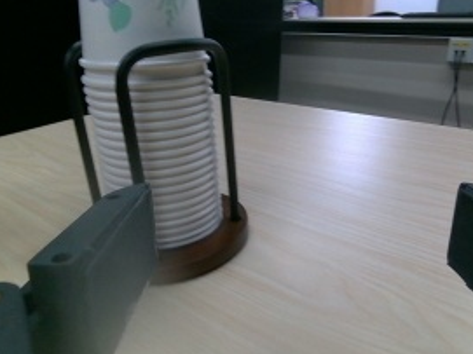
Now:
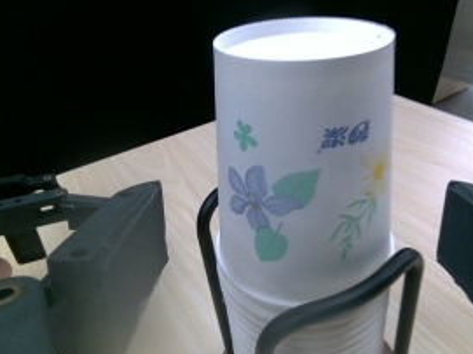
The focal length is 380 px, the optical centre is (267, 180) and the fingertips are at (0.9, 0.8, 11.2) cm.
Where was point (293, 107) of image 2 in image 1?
out of view
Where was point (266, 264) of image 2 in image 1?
[118, 33]
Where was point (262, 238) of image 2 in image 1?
[114, 11]
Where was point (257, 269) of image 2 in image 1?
[112, 42]
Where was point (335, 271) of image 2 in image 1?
[165, 33]
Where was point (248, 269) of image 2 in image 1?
[106, 46]
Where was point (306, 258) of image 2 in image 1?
[144, 22]
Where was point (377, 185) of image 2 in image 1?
out of view
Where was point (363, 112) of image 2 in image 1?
out of view
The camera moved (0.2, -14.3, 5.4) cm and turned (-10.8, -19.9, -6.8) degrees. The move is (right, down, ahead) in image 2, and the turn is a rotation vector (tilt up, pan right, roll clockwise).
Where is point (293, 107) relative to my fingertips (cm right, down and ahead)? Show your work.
Same point in image 1: out of view, so can't triangulate
Depth ≈ 10.5 cm
Right of the camera = (x − centre x) × depth / focal length = (293 − 267) × 10.5 / 380 = 0.7 cm
Down from the camera = (y − centre y) × depth / focal length = (107 − 180) × 10.5 / 380 = -2.0 cm
Offset = (right, down, depth) − fingertips = (0.7, -2.0, 10.5) − (0.9, 0.8, 11.2) = (-0.2, -2.8, -0.7) cm
Between the fingers? no
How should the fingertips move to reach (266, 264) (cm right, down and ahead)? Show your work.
Same point in image 1: (118, 33)
Lens distortion: small
Corrected for the turn = (118, 33) rotated by (10.8, 19.9, 6.8) degrees = (273, -54)
Disparity in y = -54 − 264 = -318 px
Pixels from centre = -54 − 180 = -234 px
Depth = (focal length × move down − pixels from centre × move ahead) / disparity = (380 × (-14.3) − (-234) × 5.4) / (-318) = (-5434 − (-1263.6)) / (-318) = -4170.4 / (-318) = 13.1 cm
Right of the camera = (x − centre x) × depth / focal length = (266 − 267) × 13.1 / 380 = 0.0 cm
Down from the camera = (y − centre y) × depth / focal length = (264 − 180) × 13.1 / 380 = 2.9 cm
Offset = (right, down, depth) − fingertips = (0.0, 2.9, 13.1) − (0.9, 0.8, 11.2) = (-0.9, 2.1, 1.9) cm
Between the fingers? no
